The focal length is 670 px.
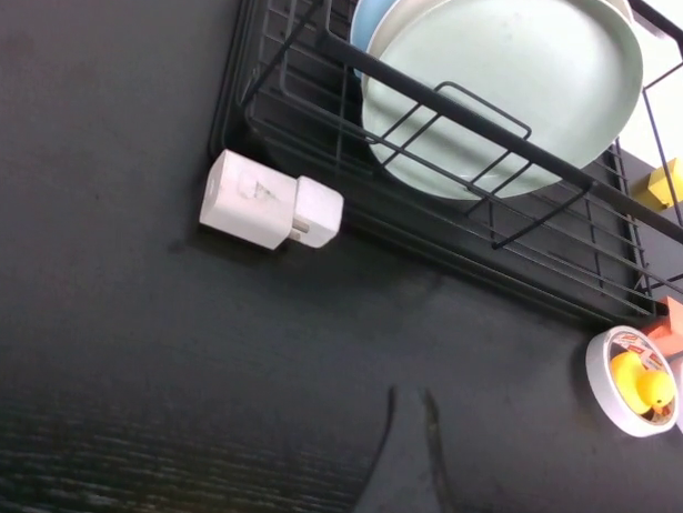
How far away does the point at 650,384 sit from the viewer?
0.558 m

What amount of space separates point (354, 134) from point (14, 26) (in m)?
0.236

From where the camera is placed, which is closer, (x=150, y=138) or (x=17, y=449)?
(x=17, y=449)

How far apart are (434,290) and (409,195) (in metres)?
0.077

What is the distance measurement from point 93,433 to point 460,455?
0.803ft

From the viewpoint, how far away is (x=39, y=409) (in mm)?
330

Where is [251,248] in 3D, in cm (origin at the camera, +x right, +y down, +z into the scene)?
(-6.0, -0.6, 44.9)

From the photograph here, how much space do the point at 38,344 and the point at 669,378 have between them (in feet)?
1.596

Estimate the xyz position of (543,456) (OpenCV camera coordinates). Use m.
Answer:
(0.150, 0.150, 0.503)

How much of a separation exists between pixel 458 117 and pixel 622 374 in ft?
0.948

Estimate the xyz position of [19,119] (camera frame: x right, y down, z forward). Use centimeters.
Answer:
(-19.1, -8.1, 39.9)

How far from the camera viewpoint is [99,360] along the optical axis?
35.7cm

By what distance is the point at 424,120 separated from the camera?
1.599 ft

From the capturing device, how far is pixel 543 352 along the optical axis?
22.19 inches

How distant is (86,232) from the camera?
388 mm

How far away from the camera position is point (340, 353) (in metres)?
0.448

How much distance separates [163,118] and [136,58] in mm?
51

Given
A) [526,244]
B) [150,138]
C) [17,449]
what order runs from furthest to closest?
[526,244]
[150,138]
[17,449]

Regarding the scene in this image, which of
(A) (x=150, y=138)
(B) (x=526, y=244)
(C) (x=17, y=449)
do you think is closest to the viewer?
(C) (x=17, y=449)

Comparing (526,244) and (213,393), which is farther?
(526,244)

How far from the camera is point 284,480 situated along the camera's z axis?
1.257 ft

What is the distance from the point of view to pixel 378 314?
0.483 m

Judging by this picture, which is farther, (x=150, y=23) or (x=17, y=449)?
(x=150, y=23)
